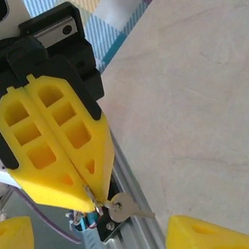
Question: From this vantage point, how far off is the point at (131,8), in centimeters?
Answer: Looks like 68.4 cm.

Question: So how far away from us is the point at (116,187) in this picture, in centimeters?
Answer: 50.2 cm.

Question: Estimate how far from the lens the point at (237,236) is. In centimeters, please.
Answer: 7.6 cm, roughly.

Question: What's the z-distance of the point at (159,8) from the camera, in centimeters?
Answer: Around 58.9 cm.

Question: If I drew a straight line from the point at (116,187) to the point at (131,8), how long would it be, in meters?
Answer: 0.427 m or so.

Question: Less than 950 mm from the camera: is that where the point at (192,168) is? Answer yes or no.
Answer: yes

